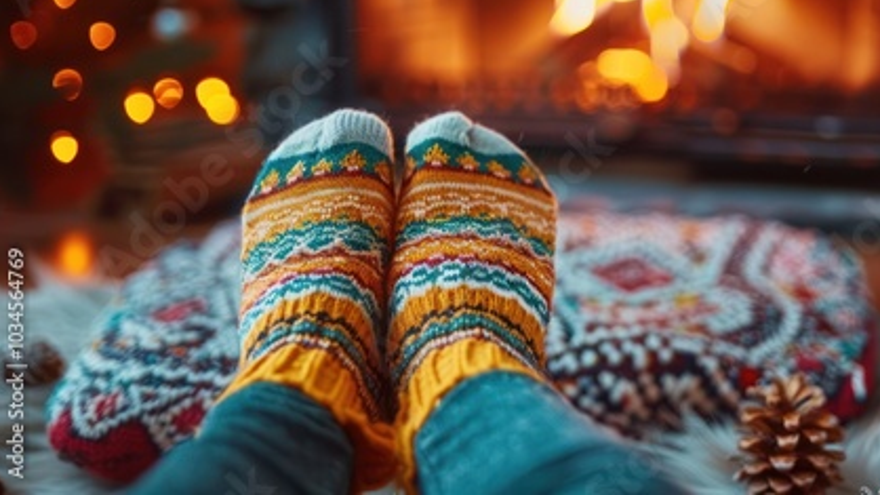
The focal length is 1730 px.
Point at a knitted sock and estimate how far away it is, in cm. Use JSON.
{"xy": [468, 268], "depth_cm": 111.1}
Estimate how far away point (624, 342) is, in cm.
124.4
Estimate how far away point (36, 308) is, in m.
1.438
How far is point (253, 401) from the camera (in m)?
0.943
